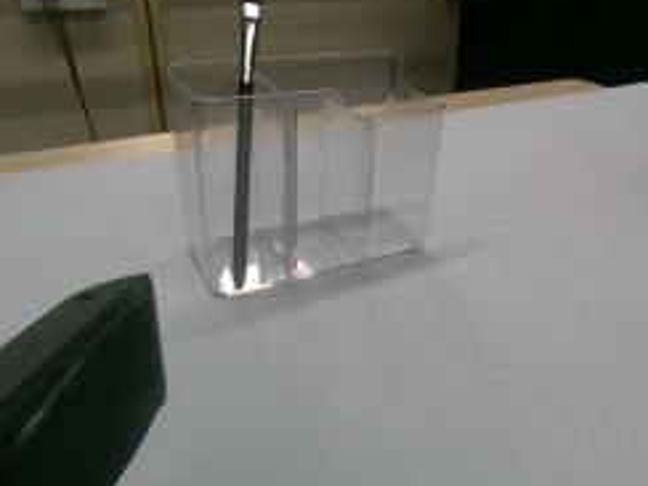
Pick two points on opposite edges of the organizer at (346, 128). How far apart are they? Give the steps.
True size ≈ 11.6 cm
Edge pixels: (301, 56), (323, 272)
Apparent size = √((323 − 301)² + (272 − 56)²) = 217 px
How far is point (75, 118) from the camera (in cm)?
138.9
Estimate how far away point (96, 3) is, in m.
1.298
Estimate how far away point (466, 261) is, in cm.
33.5
